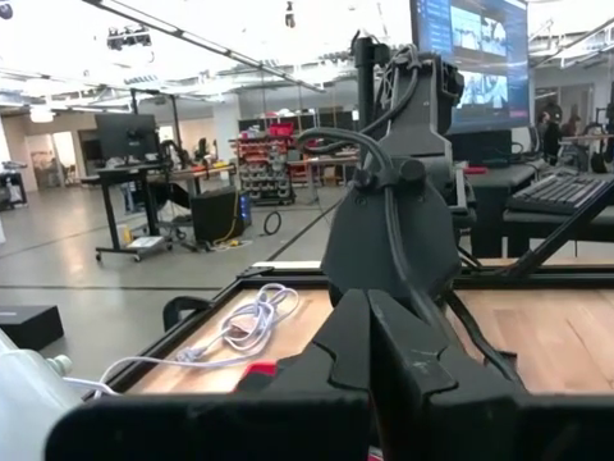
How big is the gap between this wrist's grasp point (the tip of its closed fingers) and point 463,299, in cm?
60.9

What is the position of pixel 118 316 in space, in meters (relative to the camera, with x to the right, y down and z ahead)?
(-1.279, 0.589, 2.885)

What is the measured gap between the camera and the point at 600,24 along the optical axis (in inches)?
170.43

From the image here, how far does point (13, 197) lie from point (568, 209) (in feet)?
20.801

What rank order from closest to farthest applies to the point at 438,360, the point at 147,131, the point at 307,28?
the point at 438,360 < the point at 147,131 < the point at 307,28

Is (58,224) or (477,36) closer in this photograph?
(477,36)

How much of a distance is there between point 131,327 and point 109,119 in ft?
6.623

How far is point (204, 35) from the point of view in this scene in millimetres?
5014

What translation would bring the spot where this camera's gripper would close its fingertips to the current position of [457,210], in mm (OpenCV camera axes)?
(79, -33, 150)

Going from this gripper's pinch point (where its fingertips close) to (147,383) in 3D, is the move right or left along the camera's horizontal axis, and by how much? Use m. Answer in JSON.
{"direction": "left", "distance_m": 0.210}

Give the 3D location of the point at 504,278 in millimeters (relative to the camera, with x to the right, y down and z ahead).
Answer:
(339, 82, 689)

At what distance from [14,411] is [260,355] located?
1.049ft

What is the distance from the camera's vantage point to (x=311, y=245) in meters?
4.039

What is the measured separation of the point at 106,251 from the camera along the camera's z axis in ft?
14.026

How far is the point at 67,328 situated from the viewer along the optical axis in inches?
109.39

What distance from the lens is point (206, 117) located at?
551.8 centimetres

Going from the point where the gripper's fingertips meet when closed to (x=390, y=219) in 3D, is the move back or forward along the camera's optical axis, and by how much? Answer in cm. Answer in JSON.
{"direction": "forward", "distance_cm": 9.0}

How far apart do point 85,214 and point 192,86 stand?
223.0cm

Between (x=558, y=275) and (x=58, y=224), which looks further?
(x=58, y=224)

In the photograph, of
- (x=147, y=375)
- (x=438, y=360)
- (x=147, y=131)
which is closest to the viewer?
(x=438, y=360)

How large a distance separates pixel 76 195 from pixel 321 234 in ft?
12.724

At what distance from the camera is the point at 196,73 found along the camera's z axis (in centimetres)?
530.4

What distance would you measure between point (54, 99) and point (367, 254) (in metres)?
6.498

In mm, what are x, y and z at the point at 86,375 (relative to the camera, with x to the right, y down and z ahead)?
(-1132, 748, 2181)

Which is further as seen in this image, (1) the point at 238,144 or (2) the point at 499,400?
(1) the point at 238,144

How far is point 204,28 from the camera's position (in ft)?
16.392

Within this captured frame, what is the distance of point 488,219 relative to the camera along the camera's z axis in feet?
3.240
